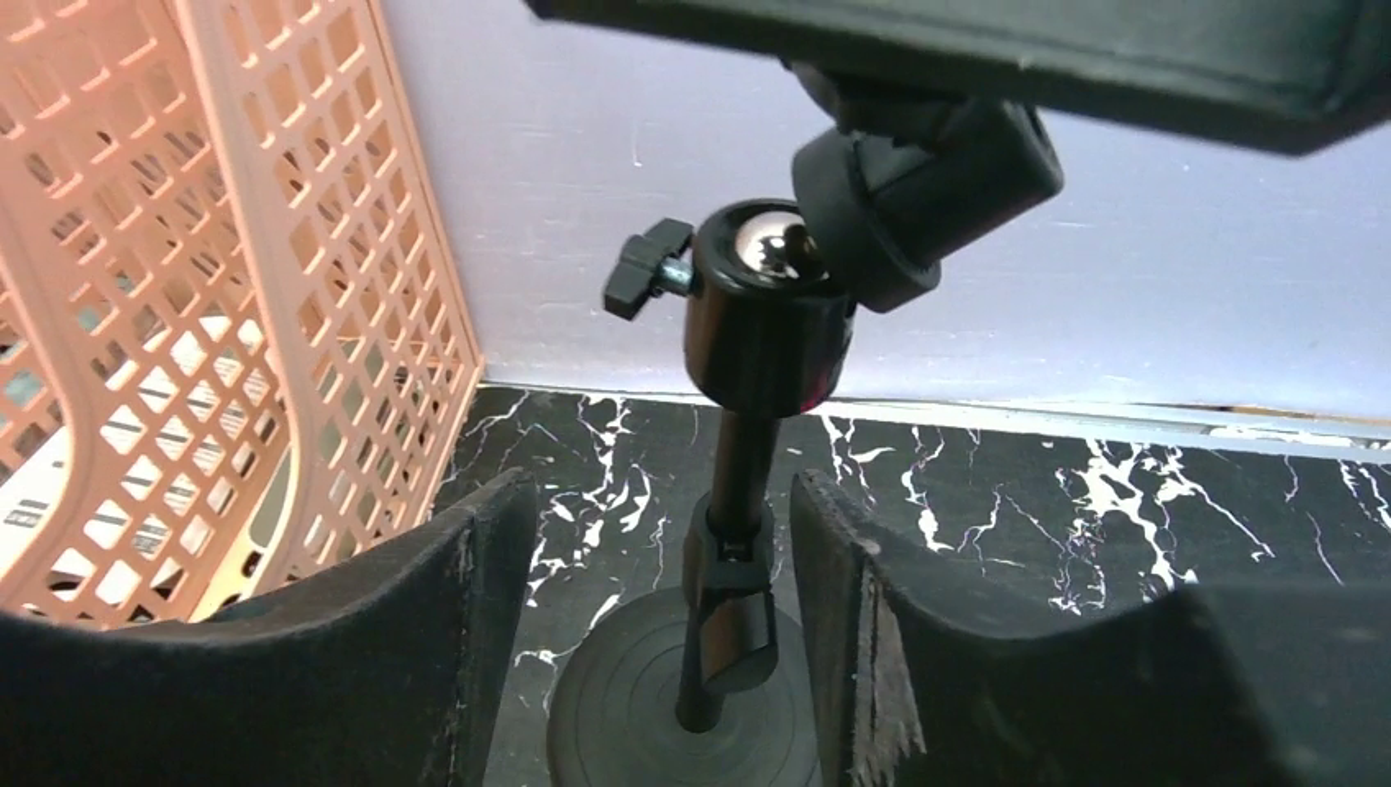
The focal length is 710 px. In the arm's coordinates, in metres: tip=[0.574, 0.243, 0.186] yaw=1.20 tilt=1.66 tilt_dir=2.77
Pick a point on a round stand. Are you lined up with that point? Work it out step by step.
Round stand: at (620, 741)
Spot straight below the gripper: (659, 484)
Gap right in the picture ≈ -0.022 m
Gap up in the picture ≈ 0.000 m
Picture right, in the arm's axes = (cos(yaw), sin(yaw)) = (cos(1.20), sin(1.20)) = (0.362, 0.932)
Picture up, in the arm's axes = (-sin(yaw), cos(yaw)) = (-0.932, 0.362)
Move = gap right × picture right + gap up × picture up = -0.022 × (0.362, 0.932) + 0.000 × (-0.932, 0.362) = (-0.008, -0.021) m
Target = tip + move = (0.574, 0.243) + (-0.008, -0.021) = (0.566, 0.222) m
Distance to move = √((-0.008)² + (-0.021)²) = 0.022 m
Lined up (within 0.02 m)? 0.022 ≥ 0.02, so no
